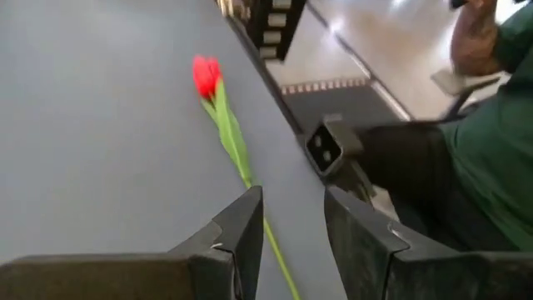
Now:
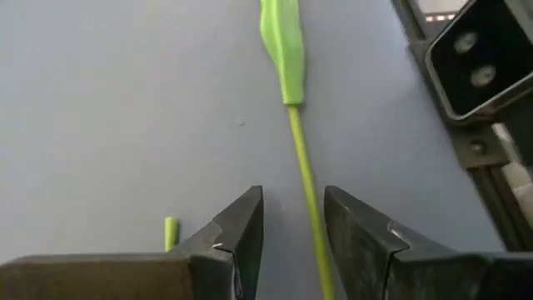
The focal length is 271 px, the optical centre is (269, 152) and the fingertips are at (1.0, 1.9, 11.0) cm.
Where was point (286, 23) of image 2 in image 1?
[235, 136]
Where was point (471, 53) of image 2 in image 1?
[321, 146]
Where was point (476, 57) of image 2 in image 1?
[323, 147]
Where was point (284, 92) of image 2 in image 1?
[241, 173]
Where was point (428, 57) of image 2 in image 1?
[305, 145]
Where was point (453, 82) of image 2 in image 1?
[317, 157]
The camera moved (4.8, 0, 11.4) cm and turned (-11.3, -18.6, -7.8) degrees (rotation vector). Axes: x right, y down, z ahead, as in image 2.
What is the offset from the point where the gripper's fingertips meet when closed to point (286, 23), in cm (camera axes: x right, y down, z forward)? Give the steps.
Match in image 1: (235, 136)
Lens distortion: small
Corrected for the turn = (235, 136) rotated by (11.3, 18.6, 7.8) degrees = (331, 82)
Parallax in y = 82 − 23 = 59 px
Pixels from centre = 82 − 152 = -70 px
Depth = (focal length × move down − pixels from centre × move ahead) ÷ parallax = (271 × 0 − (-70) × 11.4) ÷ 59 = (0 − (-798)) ÷ 59 = 798 ÷ 59 = 13.5 cm
Right of the camera = (x − centre x) × depth ÷ focal length = (286 − 269) × 13.5 ÷ 271 = 0.8 cm
Down from the camera = (y − centre y) × depth ÷ focal length = (23 − 152) × 13.5 ÷ 271 = -6.4 cm
Offset = (right, down, depth) − fingertips = (0.8, -6.4, 13.5) − (1.0, 1.9, 11.0) = (-0.2, -8.3, 2.5) cm
Would closing now pinch that exact spot? no
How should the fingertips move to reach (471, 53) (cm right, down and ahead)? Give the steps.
Match in image 1: (321, 146)
Lens distortion: small
Corrected for the turn = (321, 146) rotated by (11.3, 18.6, 7.8) degrees = (429, 102)
Parallax in y = 102 − 53 = 49 px
Pixels from centre = 102 − 152 = -50 px
Depth = (focal length × move down − pixels from centre × move ahead) ÷ parallax = (271 × 0 − (-50) × 11.4) ÷ 49 = (0 − (-570)) ÷ 49 = 570 ÷ 49 = 11.6 cm
Right of the camera ≈ 8.8 cm
Down from the camera ≈ -4.3 cm
Offset = (right, down, depth) − fingertips = (8.8, -4.3, 11.6) − (1.0, 1.9, 11.0) = (7.8, -6.2, 0.6) cm
Would closing now pinch that exact spot? no
